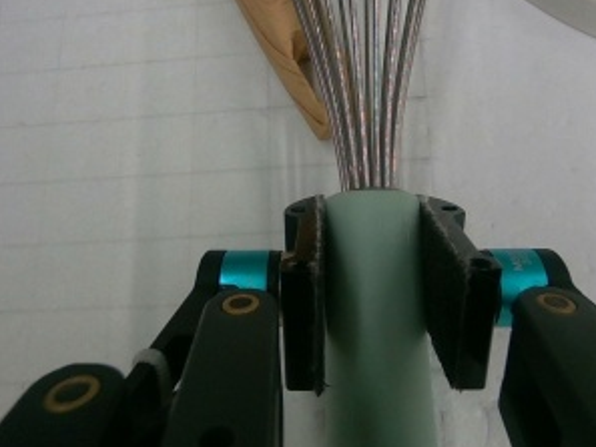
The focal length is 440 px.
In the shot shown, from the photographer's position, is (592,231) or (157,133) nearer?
(592,231)

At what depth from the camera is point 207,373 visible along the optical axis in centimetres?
5.5

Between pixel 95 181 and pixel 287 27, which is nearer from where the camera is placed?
pixel 287 27

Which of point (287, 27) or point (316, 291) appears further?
point (287, 27)

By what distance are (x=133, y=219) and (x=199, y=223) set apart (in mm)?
21

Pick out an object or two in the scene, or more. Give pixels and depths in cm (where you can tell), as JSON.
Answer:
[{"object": "wires", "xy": [372, 77]}, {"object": "pale green handle", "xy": [372, 309], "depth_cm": 8.3}]

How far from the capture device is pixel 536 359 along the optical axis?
0.059 m

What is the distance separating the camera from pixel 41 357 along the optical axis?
129 millimetres

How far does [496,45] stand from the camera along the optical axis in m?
0.129

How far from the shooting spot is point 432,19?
0.133 meters

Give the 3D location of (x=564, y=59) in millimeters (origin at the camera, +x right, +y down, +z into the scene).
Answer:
(80, -50, 125)

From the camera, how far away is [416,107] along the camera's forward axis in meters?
0.128

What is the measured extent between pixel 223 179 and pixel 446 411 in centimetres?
8.9

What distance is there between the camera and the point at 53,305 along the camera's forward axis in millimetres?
131

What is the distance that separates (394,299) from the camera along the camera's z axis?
0.084 meters

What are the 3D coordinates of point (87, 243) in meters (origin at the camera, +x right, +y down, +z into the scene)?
(-0.062, 0.006, 0.134)

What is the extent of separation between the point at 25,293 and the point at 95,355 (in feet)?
0.096

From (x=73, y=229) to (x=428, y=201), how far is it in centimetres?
10.5
